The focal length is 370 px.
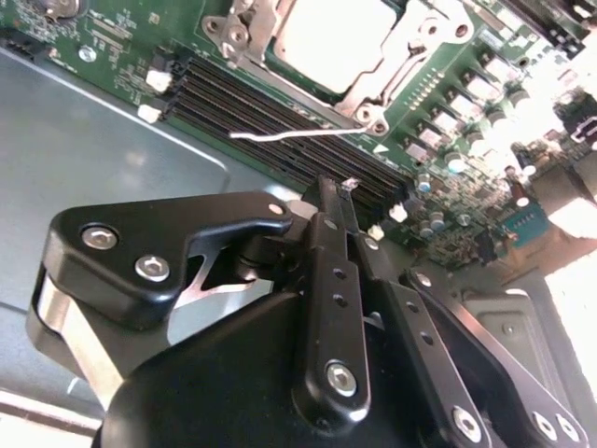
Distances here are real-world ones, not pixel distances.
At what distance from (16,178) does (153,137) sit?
0.227ft

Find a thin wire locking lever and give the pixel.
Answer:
(289, 134)

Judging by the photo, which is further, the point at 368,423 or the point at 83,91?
the point at 83,91

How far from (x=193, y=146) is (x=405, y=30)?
0.125 meters

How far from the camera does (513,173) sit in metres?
0.199

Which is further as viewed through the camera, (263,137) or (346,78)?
(263,137)

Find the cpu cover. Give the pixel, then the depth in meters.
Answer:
[371,93], 0.173 meters

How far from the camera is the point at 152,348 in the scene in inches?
2.70

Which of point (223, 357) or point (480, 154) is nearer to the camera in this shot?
point (223, 357)

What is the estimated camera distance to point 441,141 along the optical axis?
0.631 ft

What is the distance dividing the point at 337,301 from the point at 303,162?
13.9cm

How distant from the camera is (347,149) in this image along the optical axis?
20.0 cm

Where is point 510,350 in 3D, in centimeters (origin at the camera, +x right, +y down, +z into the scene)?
(10.4, 6.3, 17.8)

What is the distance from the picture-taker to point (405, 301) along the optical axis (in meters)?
0.092

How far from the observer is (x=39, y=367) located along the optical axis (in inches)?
4.60

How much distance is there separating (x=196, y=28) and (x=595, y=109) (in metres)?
0.183

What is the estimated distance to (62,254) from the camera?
6.7 centimetres

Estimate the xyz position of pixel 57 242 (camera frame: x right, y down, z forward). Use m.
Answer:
(-0.045, 0.004, 0.068)

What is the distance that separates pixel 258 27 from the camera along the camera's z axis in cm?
15.9
